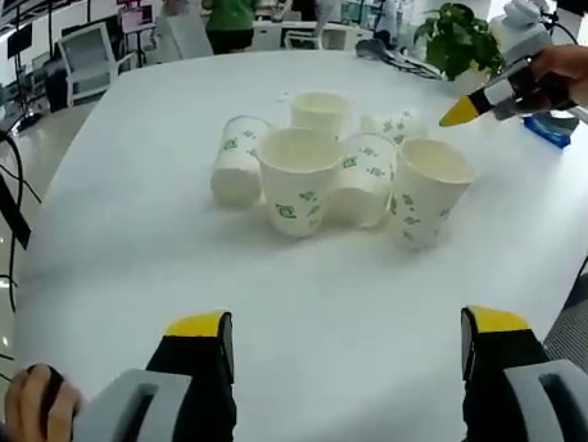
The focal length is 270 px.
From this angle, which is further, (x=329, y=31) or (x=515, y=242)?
(x=329, y=31)

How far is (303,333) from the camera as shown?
0.19 m

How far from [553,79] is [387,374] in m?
0.36

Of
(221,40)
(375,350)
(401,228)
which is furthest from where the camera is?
(221,40)

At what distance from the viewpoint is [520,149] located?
43.1 centimetres

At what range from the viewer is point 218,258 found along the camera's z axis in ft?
0.78

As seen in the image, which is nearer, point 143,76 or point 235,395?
point 235,395

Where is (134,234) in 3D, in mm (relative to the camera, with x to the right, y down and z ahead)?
(-172, 19, 252)

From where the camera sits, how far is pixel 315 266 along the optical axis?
0.23 m

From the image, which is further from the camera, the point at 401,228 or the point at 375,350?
the point at 401,228

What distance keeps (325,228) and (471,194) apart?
21.7 centimetres

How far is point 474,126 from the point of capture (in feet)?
1.62

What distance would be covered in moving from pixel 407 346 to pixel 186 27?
1485mm

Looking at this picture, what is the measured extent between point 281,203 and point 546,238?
34.3cm

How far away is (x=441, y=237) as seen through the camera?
257mm

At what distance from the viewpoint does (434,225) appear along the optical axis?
217 mm

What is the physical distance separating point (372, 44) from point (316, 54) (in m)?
0.27

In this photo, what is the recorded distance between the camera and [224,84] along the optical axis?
60.4cm

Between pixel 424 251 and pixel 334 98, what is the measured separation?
0.22 m

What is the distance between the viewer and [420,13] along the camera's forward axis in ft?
12.38

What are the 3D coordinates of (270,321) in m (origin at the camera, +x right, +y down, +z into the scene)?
(-0.020, 0.077, 0.197)

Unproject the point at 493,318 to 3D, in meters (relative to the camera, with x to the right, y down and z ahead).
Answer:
(0.075, 0.042, 0.080)

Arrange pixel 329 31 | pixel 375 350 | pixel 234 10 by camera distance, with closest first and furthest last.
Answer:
1. pixel 375 350
2. pixel 234 10
3. pixel 329 31
